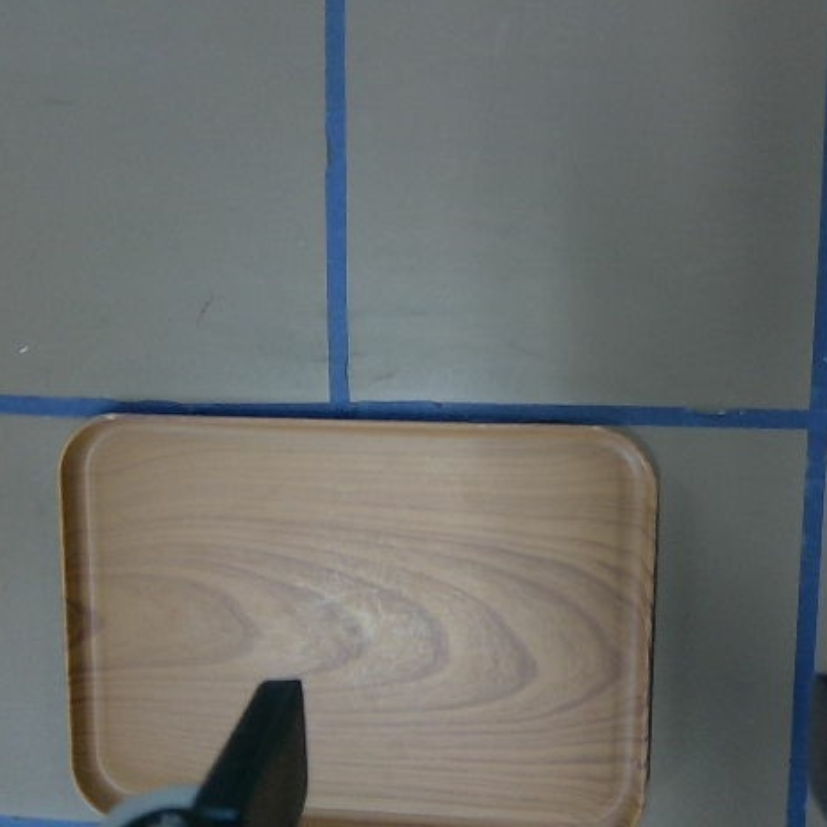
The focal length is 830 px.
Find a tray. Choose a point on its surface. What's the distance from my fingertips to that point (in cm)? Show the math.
Where the fingertips would meet: pixel (551, 698), depth ≈ 16.0 cm
Tray: pixel (449, 577), depth ≈ 43.7 cm
Ahead = object depth - fingertip depth = 43.7 - 16.0 = 27.7 cm
Right of the fingertips ≈ -3.3 cm
Down from the fingertips ≈ 3.6 cm
Distance = sqrt(ahead^2 + right^2 + down^2) = sqrt(27.7^2 + (-3.3)^2 + 3.6^2) = 28.1 cm
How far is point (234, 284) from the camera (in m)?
0.43
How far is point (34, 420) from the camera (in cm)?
44.6
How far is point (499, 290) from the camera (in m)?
0.42
